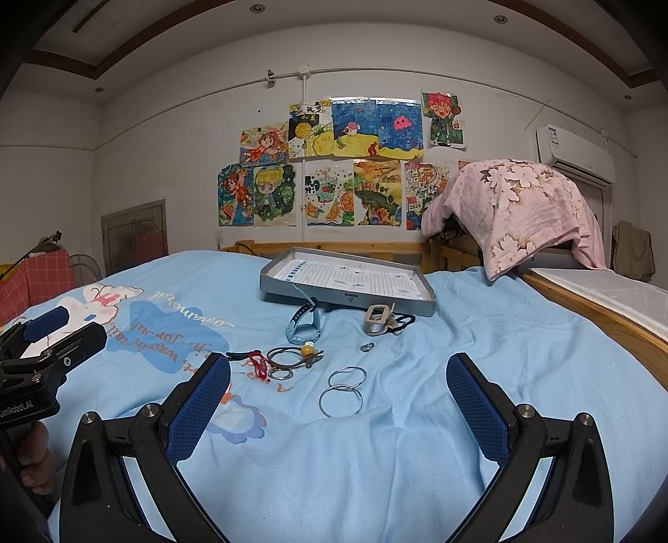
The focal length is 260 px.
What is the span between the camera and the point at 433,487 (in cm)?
13.2

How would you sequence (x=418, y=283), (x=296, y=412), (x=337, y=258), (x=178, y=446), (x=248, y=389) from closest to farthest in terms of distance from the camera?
(x=178, y=446), (x=296, y=412), (x=248, y=389), (x=418, y=283), (x=337, y=258)

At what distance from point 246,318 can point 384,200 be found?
108.8 cm

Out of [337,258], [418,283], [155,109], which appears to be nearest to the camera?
[418,283]

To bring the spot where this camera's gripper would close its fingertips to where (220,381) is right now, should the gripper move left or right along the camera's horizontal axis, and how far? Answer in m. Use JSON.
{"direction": "left", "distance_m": 0.048}

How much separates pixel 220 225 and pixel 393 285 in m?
1.242

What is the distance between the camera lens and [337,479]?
14.7 centimetres

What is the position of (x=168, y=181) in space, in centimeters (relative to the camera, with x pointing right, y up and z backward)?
(-115.3, 69.7, -140.3)

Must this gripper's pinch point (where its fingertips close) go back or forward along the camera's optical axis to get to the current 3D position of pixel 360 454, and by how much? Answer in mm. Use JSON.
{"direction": "forward", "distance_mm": 41}

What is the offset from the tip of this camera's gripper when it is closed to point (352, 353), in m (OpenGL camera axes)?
(0.022, -0.061, -0.211)

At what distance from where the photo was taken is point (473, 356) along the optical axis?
0.281 m

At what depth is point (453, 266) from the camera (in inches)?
42.54

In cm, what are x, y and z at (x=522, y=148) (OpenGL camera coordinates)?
(115.1, 82.9, -111.8)

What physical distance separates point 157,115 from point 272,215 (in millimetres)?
1340

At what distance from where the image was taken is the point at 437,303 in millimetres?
483

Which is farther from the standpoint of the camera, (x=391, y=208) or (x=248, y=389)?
(x=391, y=208)

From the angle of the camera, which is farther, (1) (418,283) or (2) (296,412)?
(1) (418,283)

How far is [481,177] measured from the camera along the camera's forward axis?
2.138 feet

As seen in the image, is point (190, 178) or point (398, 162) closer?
point (398, 162)

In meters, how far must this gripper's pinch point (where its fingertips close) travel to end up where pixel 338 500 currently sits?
0.113

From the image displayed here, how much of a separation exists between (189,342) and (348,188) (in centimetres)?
118.2

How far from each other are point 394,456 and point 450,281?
1.548 feet

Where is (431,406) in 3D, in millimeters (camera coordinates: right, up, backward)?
(97, -126, -227)

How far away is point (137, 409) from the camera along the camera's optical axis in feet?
0.616

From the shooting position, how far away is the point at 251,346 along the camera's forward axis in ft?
1.213

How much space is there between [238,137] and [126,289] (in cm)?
126.3

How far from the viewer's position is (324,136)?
125.5cm
